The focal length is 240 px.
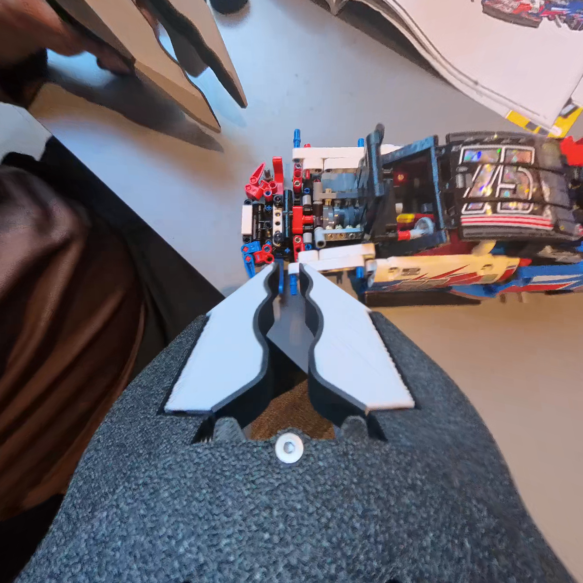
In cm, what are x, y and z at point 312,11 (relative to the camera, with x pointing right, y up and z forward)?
(2.3, 29.8, 26.1)

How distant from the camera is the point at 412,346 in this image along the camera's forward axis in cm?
8.3

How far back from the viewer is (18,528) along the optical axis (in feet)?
0.825

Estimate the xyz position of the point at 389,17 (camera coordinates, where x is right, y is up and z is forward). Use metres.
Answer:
(0.093, 0.259, 0.232)

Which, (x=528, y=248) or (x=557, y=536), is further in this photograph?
(x=557, y=536)

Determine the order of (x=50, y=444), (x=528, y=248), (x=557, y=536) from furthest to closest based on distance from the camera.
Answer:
(x=50, y=444) > (x=557, y=536) > (x=528, y=248)

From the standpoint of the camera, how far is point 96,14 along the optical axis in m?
0.152

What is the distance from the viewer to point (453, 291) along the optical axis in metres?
0.189

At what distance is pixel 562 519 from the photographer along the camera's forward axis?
18.0 centimetres

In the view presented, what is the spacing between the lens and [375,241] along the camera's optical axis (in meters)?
0.171

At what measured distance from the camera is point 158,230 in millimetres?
224

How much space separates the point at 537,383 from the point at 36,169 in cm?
53.1

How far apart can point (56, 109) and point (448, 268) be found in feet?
1.279

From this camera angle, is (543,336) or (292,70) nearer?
(543,336)

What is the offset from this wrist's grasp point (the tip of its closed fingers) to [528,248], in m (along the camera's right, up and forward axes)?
(0.149, 0.013, 0.000)

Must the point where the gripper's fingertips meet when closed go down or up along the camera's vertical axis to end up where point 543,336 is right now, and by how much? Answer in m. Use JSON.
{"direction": "down", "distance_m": 0.051}

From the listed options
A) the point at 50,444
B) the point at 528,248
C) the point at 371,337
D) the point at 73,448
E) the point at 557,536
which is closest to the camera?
the point at 371,337

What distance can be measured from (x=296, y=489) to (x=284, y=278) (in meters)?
0.176

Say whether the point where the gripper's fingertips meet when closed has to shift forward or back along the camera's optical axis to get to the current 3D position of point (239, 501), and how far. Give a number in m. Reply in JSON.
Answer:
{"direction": "back", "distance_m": 0.109}

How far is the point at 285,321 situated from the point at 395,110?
0.760ft

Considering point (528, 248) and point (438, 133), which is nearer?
point (528, 248)

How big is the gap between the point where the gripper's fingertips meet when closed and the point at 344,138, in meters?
0.166

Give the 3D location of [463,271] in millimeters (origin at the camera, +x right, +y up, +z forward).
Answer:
(118, 13, 168)

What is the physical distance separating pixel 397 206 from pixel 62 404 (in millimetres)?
308

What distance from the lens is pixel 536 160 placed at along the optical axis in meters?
0.156

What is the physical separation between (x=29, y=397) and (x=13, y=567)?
0.738ft

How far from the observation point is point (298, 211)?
7.67 inches
